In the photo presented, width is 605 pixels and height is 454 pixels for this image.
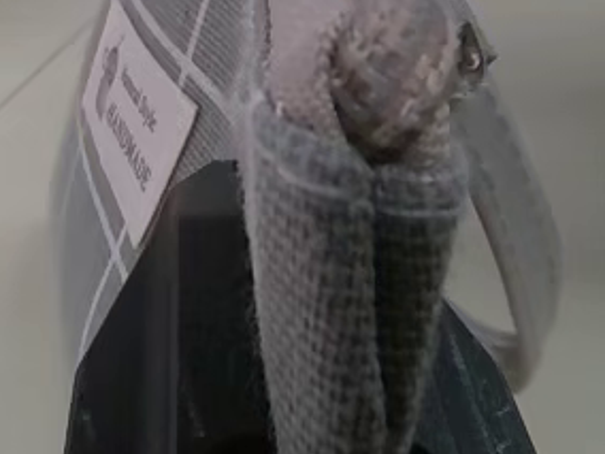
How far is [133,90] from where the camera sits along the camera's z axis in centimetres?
13.4

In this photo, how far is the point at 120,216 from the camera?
0.13m

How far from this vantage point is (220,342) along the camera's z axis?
0.07 m

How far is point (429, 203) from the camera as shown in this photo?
0.191ft

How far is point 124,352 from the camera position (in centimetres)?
6.6

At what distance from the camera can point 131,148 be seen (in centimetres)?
13.3
